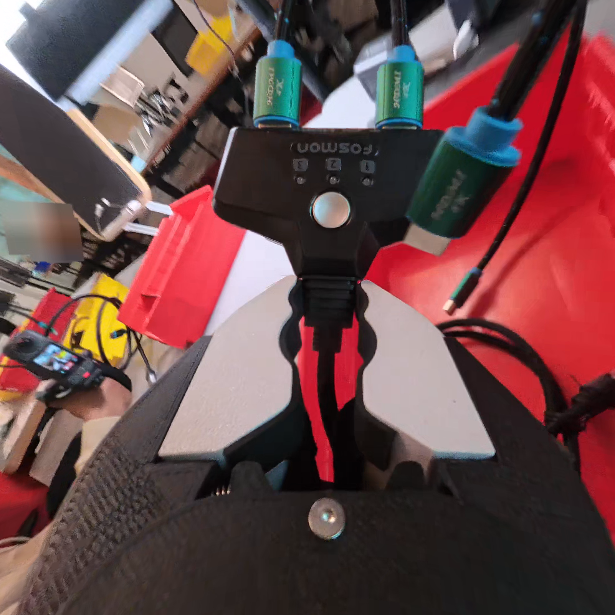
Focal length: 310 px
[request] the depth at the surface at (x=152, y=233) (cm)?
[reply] 94 cm
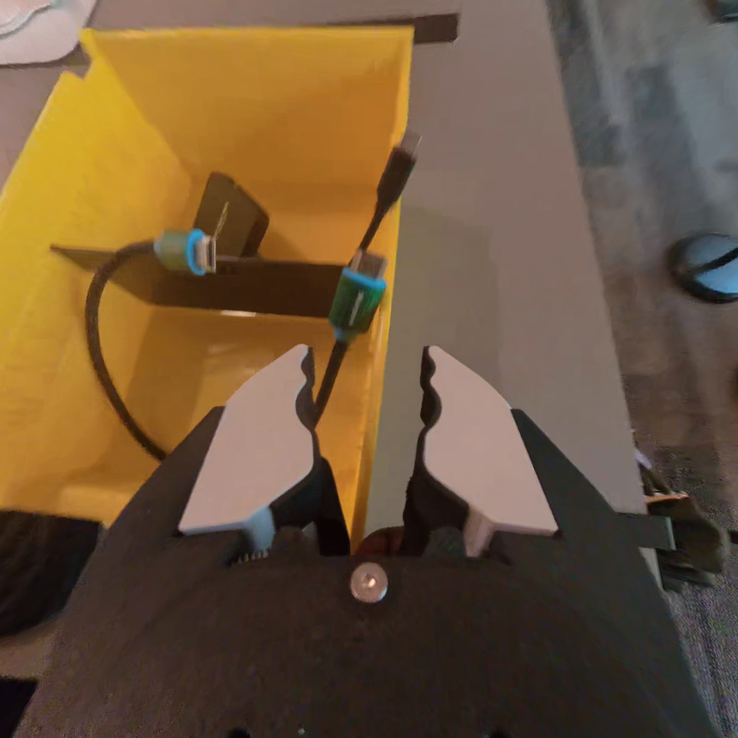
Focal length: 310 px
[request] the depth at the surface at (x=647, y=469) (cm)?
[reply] 23 cm
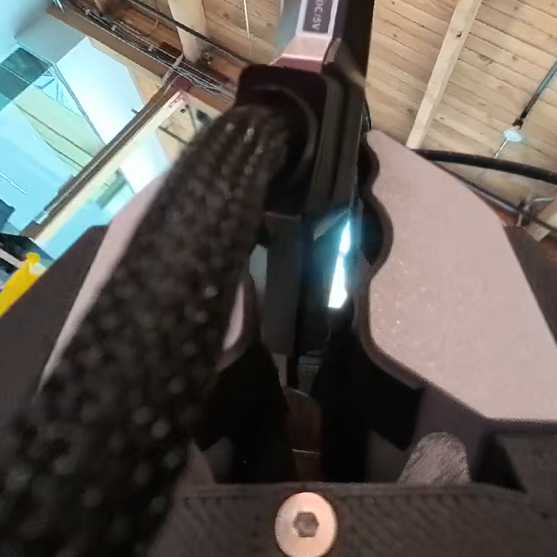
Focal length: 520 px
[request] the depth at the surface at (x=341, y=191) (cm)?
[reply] 11 cm
